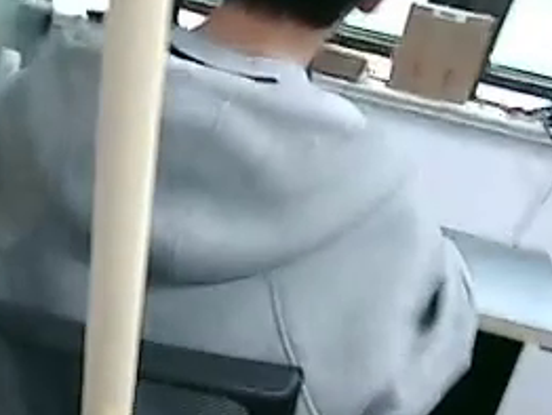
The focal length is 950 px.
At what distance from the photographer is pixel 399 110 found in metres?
2.075

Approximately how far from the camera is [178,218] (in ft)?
2.751

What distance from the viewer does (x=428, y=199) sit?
2092mm

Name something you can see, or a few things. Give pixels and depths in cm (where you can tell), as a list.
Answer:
- chair [192,369]: 63.0 cm
- wooden chopstick [123,215]

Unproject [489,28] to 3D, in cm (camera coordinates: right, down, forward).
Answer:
(42.4, -35.4, 204.7)

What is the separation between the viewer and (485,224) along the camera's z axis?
2.088m

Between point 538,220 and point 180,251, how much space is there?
54.65 inches

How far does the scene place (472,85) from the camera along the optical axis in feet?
6.806

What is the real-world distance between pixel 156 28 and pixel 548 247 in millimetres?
2062

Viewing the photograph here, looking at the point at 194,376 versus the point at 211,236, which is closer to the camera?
the point at 194,376

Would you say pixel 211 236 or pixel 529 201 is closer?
pixel 211 236

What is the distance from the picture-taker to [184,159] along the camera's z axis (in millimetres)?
836

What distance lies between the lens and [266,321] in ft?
2.811

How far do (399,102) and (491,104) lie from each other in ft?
0.722

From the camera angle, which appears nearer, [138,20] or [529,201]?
[138,20]

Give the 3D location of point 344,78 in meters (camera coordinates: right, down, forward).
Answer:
(0.141, -0.268, 2.089)

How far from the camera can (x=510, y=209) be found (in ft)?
6.814

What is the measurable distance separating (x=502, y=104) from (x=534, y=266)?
39.2 cm
